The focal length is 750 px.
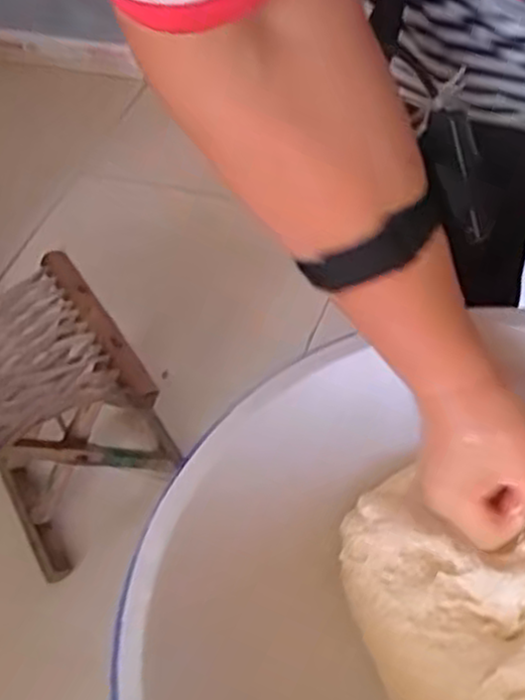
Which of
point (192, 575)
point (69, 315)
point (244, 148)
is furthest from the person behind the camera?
point (69, 315)

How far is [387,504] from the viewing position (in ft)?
1.561

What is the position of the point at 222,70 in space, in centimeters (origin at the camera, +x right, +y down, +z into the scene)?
(-1.4, -11.3, 33.0)

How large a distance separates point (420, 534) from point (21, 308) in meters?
0.721

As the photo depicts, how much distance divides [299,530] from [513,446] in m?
0.143

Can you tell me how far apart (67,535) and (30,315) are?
1.016ft

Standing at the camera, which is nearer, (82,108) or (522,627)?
(522,627)

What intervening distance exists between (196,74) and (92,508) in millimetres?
870

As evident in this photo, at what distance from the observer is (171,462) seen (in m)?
1.125

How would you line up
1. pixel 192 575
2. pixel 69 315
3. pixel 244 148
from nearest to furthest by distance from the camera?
pixel 244 148 → pixel 192 575 → pixel 69 315

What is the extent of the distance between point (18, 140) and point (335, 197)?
4.822 ft

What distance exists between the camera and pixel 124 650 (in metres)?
0.380

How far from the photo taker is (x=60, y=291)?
1.045 metres

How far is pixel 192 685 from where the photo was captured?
0.379 m

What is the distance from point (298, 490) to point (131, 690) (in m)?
0.157

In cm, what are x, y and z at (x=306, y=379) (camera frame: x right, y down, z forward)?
(2.8, 2.0, 47.2)

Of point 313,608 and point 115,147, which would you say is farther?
point 115,147

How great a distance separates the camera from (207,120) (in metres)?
0.338

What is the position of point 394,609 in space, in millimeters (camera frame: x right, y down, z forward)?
(80, 158, 436)

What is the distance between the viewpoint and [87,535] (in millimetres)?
1088

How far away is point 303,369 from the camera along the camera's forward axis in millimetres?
476

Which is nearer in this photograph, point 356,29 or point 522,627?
point 356,29

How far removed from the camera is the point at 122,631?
39.0 centimetres
